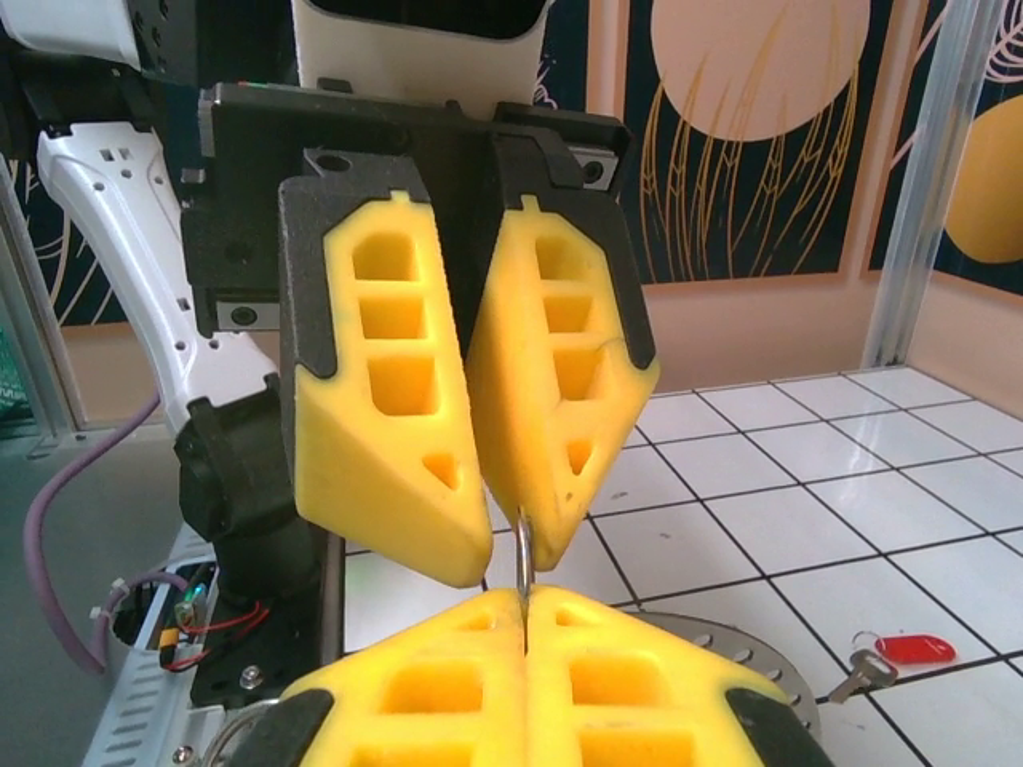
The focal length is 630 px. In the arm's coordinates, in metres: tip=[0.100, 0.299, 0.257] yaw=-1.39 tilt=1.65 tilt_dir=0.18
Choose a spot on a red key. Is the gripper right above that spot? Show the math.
Red key: at (915, 647)
Spot straight below the gripper: below the picture
Error right in the picture: about 0.249 m
Error up in the picture: about 0.229 m
Picture right, in the arm's axes = (cos(yaw), sin(yaw)) = (cos(-1.39), sin(-1.39)) = (0.180, -0.984)
Picture up, in the arm's axes = (-sin(yaw), cos(yaw)) = (0.984, 0.180)
Move = error right * picture right + error up * picture up = 0.249 * (0.180, -0.984) + 0.229 * (0.984, 0.180) = (0.270, -0.204) m
Target = tip + move = (0.100, 0.299) + (0.270, -0.204) = (0.370, 0.095) m
Distance to move = sqrt(0.270^2 + (-0.204)^2) = 0.338 m
Lined up (within 0.02 m)? 0.338 >= 0.02, so no
